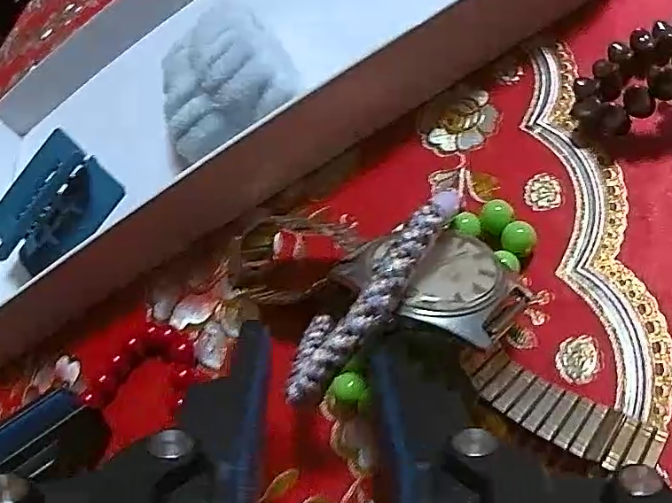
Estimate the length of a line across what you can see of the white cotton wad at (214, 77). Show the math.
Actual span ≈ 5.0 cm
Edges: (165, 112), (273, 37)
Apparent span = √((273 − 165)² + (112 − 37)²) = 131 px
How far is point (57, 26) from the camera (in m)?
0.514
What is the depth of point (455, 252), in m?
0.123
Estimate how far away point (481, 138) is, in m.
0.169
